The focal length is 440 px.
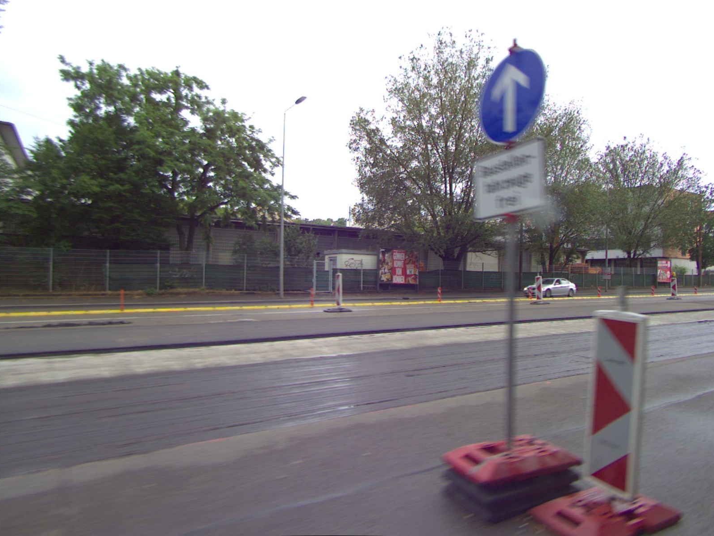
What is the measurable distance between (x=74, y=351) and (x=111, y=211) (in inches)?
669

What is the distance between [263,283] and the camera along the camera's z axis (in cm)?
2745

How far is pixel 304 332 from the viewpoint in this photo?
31.1 feet

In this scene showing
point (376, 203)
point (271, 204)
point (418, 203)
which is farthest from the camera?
point (376, 203)

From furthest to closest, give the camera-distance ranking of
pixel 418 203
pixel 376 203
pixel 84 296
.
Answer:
pixel 376 203, pixel 418 203, pixel 84 296

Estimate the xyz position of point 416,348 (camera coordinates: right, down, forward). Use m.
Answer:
(1.10, 1.44, 8.26)

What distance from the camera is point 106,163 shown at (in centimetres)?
2315

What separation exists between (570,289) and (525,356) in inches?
1149

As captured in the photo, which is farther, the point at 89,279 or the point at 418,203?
the point at 418,203

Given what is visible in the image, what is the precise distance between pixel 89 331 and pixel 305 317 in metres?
4.88

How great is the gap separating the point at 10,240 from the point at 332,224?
2532cm

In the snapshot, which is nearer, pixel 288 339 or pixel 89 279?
pixel 288 339

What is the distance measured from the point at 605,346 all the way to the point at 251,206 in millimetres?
25866

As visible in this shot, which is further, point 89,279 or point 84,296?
point 89,279

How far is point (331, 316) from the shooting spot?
11.7 meters

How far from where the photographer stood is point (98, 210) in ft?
73.7

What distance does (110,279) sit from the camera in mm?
22768

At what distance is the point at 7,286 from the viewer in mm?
20748

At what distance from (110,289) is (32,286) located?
11.8 feet

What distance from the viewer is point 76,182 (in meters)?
20.3

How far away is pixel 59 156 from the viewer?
21.9 meters

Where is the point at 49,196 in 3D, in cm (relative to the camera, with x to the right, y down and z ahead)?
(-1507, -337, 2089)

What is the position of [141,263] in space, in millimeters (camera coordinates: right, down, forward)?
(-11840, -232, 23572)
